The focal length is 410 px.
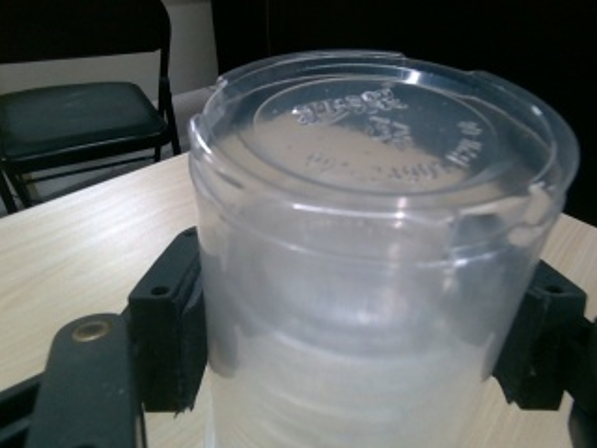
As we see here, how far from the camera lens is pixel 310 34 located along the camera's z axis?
1.221 metres

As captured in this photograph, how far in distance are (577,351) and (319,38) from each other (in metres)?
1.271

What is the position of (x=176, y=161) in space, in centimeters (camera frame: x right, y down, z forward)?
(-13.9, -7.1, 45.9)

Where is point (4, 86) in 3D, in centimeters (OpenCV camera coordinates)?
(-85.9, -40.1, 117.5)

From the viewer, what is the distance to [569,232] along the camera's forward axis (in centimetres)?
40.8

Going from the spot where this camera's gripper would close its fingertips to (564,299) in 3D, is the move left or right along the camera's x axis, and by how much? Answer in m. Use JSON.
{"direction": "right", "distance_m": 0.037}

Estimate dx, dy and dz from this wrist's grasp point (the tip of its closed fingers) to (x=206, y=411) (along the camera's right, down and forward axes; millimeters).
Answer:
(-65, 104, 127)

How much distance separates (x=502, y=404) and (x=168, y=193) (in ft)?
1.103

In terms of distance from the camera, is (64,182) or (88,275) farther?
(64,182)

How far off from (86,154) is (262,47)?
0.706 m

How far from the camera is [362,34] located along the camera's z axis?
1083 millimetres

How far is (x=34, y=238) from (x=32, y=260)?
2.9 cm

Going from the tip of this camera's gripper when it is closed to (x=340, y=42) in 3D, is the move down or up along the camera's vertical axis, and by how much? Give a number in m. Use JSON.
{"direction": "up", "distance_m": 0.526}

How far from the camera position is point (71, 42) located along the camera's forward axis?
0.838 m

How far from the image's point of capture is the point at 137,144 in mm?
1028

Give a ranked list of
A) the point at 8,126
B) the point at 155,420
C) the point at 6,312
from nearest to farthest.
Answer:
the point at 155,420
the point at 6,312
the point at 8,126

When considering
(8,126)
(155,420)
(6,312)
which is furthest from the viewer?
(8,126)

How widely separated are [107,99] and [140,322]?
1.218m

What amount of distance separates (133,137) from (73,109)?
0.196 m

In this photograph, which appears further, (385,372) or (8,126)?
(8,126)

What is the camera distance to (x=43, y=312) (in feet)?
0.936

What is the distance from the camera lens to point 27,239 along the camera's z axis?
1.122ft

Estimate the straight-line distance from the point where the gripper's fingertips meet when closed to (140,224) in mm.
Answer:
297

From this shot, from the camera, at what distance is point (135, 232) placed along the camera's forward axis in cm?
35.9

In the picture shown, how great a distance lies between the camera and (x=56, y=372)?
5.7 cm

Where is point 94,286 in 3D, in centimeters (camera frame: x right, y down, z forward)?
(-15.6, 4.8, 30.8)

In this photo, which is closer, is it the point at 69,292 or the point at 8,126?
the point at 69,292
